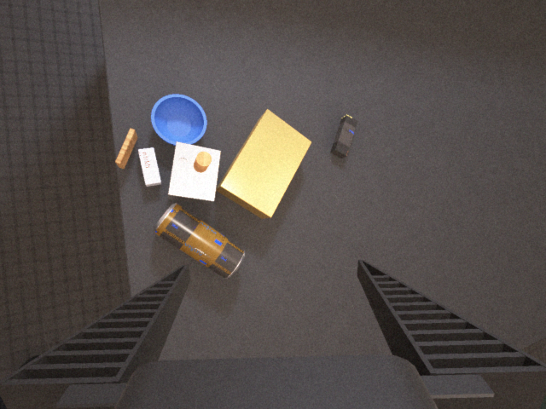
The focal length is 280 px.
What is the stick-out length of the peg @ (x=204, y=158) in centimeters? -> 4
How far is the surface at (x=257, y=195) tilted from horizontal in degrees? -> 0
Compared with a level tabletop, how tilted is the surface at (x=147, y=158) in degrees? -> 0
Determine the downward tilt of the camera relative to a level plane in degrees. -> 69
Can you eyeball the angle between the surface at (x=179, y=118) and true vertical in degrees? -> 89
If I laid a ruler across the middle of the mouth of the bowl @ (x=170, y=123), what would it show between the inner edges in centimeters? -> 7
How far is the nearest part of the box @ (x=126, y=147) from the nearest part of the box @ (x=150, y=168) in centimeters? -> 1
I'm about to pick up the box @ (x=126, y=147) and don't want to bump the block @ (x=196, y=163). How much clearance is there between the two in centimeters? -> 6
